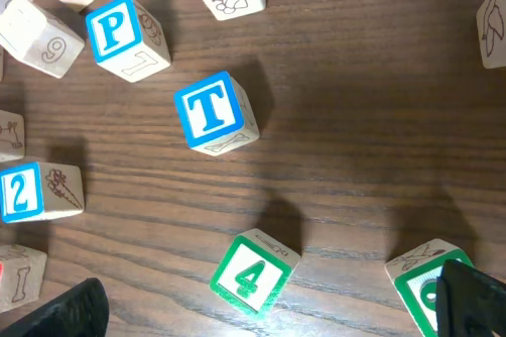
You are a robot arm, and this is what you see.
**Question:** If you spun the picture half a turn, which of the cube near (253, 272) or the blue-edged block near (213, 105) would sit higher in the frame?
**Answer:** the cube

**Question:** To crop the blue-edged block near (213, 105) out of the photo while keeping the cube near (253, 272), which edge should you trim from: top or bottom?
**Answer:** top

